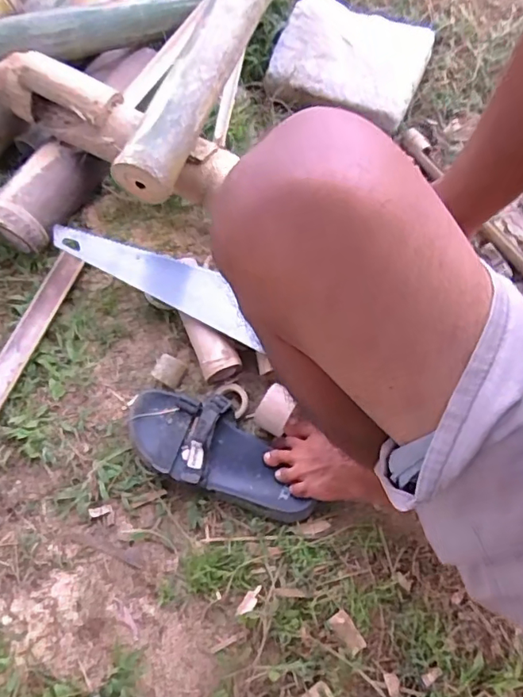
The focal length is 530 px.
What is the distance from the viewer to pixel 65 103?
826mm

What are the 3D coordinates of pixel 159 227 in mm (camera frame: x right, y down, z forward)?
(-167, -197, 864)

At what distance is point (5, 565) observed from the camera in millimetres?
689

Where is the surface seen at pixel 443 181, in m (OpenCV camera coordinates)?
(0.202, -0.185, 0.586)

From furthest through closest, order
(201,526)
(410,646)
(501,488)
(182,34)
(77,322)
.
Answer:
(182,34)
(77,322)
(201,526)
(410,646)
(501,488)

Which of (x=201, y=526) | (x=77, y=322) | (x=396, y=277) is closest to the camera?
(x=396, y=277)

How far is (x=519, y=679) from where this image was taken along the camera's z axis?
60.0cm

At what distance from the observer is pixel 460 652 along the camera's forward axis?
2.011 ft

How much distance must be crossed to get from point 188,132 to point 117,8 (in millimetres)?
383

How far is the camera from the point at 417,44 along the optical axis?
919 millimetres

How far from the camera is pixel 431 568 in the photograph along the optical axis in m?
0.654

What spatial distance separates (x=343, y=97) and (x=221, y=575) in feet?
2.545

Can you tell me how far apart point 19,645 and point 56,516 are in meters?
0.155

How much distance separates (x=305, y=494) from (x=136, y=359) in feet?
1.086

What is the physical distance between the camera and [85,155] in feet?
2.874

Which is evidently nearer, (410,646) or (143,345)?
(410,646)

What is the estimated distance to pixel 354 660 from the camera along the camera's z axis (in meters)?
0.620

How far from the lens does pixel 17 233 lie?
81.4 centimetres

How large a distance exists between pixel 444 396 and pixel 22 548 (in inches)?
24.96

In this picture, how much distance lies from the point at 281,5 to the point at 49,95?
48.6 centimetres

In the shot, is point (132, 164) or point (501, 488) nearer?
point (501, 488)

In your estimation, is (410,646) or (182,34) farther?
(182,34)

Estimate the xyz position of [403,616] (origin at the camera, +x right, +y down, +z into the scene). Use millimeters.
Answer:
(172, 325, 633)
